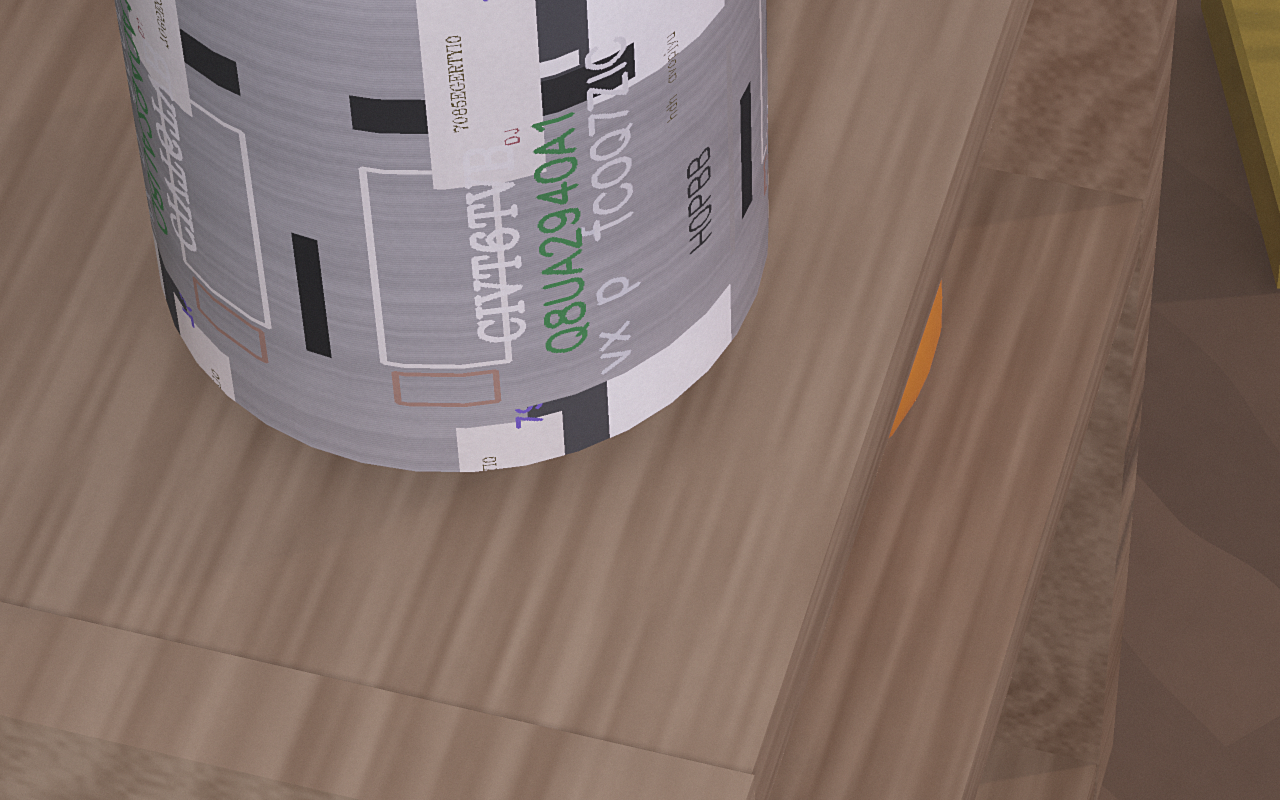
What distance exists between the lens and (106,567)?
2.165 feet

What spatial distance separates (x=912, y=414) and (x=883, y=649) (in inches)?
2.16

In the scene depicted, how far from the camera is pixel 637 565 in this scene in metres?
0.658

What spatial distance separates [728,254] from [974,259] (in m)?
0.293

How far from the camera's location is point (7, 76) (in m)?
0.716

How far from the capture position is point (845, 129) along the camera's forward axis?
2.313ft

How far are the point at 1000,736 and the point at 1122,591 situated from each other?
0.055 m

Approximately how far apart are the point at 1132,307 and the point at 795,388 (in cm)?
31.5

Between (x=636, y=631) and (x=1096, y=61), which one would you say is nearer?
(x=636, y=631)

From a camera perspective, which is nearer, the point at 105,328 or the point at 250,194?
the point at 250,194

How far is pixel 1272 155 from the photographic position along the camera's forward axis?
3.965 ft

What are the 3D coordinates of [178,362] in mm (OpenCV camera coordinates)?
(-65, -5, 682)

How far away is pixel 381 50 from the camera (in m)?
0.594

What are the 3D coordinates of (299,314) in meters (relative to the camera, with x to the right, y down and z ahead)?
(-0.045, -0.011, 0.641)

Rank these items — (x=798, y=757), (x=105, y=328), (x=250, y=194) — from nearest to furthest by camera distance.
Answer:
(x=250, y=194)
(x=105, y=328)
(x=798, y=757)

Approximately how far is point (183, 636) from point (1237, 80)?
63.0 centimetres

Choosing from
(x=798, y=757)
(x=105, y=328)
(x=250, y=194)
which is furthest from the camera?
(x=798, y=757)

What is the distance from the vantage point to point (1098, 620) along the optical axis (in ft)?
3.499

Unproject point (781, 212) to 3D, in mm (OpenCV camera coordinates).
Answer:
(20, -27, 696)

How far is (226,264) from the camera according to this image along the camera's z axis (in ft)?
2.111

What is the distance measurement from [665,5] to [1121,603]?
495 mm

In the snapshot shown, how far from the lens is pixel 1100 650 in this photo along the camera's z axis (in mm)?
1075
